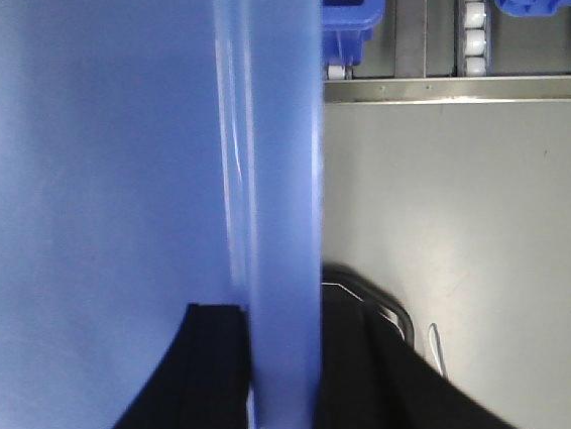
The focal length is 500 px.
From the camera's point of view, is the spot at (108,129) or the spot at (283,66) farther away? Tell me briefly.
Answer: I think the spot at (108,129).
What's the camera's distance to the spot at (151,316), in inches? Round it. Tell me briefly.
Answer: Its depth is about 7 inches.
Does the spot at (274,220) fall at a range of less than 1.6 inches from the camera? Reply YES or NO.
Answer: NO
In this picture, how far from the camera is the spot at (202,337), in inches? Round it. Tell me briefly.
Answer: It's roughly 4 inches from the lens.
I'd like the distance from the camera to the spot at (116,177). I need it in inches. Round it. Tell me briefly.
Answer: I'd say 7 inches.
Taking 7 inches as the threshold, is the spot at (267,267) beyond it from the camera? Reply YES or NO.
Answer: NO
What distance separates the spot at (108,129) from the spot at (274,220), in inches? Round it. Tell me briefly.
Answer: Around 4 inches, point to point.
